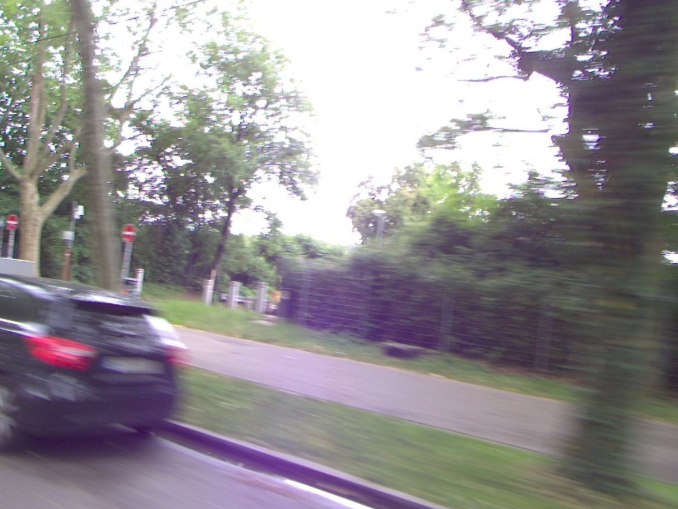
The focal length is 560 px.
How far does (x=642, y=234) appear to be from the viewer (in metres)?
5.03

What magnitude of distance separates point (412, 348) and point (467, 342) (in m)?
2.21

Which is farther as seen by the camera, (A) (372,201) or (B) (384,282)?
(A) (372,201)

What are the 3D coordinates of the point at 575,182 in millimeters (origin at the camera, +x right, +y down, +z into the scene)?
(2260, -660, 5518)

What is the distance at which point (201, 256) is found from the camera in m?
31.8

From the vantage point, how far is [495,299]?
14.7 metres

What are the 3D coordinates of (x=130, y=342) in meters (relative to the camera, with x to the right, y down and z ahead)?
(-1.84, 0.75, 4.80)

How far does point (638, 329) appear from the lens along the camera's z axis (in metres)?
5.08

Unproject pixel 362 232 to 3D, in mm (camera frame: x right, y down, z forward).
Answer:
(1823, -1642, 45314)

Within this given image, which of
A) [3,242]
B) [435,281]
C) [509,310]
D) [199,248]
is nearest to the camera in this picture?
[509,310]

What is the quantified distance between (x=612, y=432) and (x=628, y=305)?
1139 mm

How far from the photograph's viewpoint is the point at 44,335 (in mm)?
4476

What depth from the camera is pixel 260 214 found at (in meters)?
31.9

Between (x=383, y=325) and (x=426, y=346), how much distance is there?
1431mm

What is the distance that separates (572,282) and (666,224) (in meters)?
9.88

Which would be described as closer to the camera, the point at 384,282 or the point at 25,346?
the point at 25,346

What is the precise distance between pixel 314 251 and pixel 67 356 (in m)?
36.3

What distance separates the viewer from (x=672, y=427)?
30.8ft

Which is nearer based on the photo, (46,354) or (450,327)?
(46,354)

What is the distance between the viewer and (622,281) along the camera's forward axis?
510 cm

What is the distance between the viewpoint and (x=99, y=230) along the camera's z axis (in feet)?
28.8

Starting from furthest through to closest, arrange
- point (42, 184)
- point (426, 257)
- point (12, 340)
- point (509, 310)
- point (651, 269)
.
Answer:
point (42, 184) → point (426, 257) → point (509, 310) → point (651, 269) → point (12, 340)

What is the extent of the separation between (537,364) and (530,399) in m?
4.62
